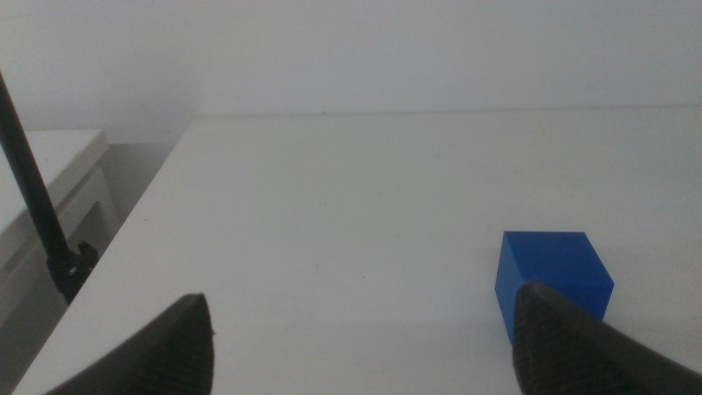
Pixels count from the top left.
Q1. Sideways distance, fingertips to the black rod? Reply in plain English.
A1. Roughly 0.270 m left.

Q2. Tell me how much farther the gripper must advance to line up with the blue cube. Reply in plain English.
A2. Around 0.165 m forward.

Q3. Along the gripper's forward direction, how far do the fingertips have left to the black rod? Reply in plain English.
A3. The black rod: 0.295 m.

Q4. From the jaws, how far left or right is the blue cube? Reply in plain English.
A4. Something like 0.117 m right.

